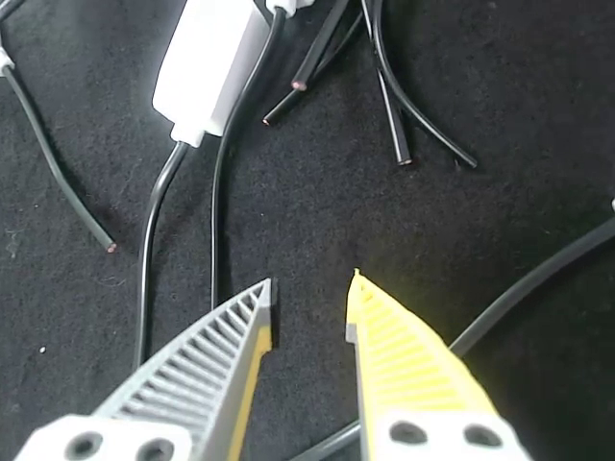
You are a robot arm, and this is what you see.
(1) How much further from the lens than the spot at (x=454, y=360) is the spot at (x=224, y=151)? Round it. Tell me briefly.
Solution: About 7 cm.
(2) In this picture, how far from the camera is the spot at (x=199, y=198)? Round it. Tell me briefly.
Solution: Looks like 17 cm.
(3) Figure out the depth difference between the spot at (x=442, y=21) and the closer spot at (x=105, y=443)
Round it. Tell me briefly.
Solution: Roughly 8 cm.
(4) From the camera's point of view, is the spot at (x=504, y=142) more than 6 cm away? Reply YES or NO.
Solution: YES
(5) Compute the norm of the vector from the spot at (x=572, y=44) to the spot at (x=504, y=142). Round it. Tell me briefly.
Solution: Looks like 4 cm.
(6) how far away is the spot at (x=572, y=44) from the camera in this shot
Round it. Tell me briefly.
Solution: Maybe 14 cm.
